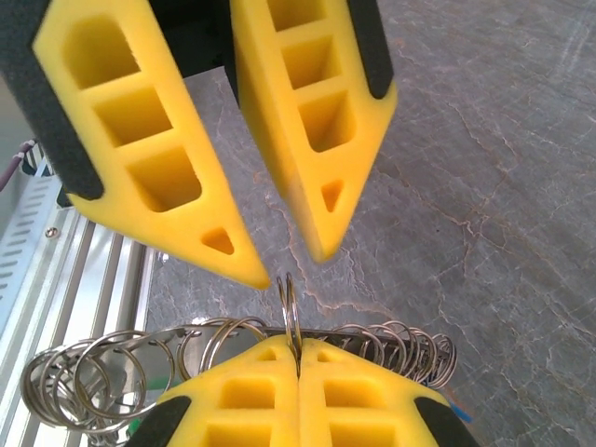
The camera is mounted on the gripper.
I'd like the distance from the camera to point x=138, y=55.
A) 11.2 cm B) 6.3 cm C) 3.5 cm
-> B)
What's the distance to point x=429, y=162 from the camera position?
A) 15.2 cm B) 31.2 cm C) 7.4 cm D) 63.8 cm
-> B)
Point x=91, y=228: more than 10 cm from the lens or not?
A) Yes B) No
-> A)
